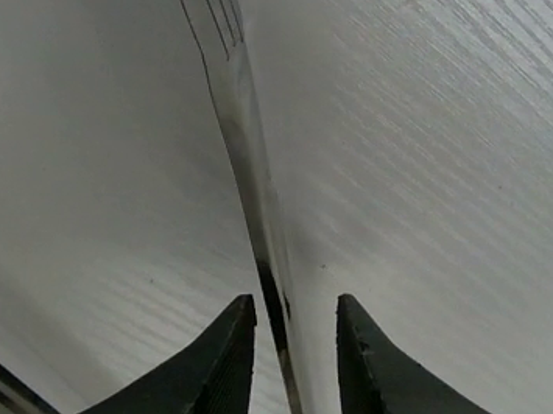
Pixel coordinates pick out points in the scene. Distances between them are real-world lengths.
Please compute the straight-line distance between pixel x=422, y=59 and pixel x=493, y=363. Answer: 92 millimeters
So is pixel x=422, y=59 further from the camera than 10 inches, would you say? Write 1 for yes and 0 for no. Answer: 0
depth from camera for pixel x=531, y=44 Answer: 137 millimeters
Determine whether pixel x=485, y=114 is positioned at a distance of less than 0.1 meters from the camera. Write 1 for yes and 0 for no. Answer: 0
